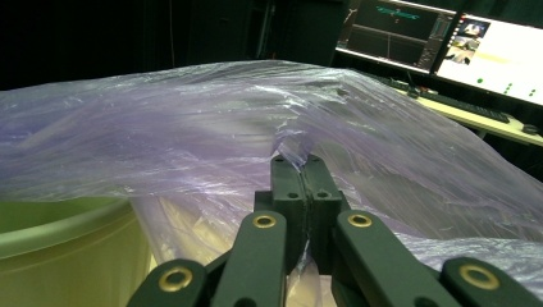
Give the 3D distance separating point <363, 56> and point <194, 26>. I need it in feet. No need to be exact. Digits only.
3
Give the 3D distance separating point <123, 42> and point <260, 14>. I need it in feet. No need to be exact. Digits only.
3
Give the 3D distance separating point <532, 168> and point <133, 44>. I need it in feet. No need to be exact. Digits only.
8
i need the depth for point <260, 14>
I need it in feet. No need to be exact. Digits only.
6
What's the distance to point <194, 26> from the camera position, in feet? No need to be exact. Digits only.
5
